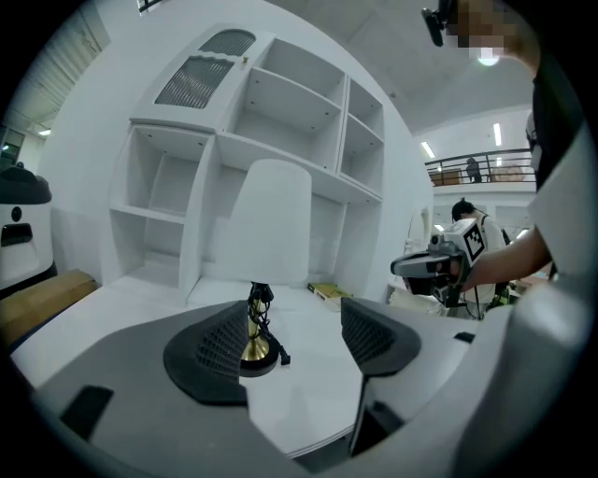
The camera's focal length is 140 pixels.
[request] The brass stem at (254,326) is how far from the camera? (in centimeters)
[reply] Around 23.6 cm.
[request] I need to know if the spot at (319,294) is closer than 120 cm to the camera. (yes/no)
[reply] Yes.
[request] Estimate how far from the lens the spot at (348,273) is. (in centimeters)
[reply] Around 70.5 cm.
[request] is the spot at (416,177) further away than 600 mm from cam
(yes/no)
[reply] Yes.
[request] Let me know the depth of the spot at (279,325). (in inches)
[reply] Around 14.6 in.
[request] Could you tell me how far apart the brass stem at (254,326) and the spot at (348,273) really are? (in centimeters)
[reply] Around 58.2 cm.
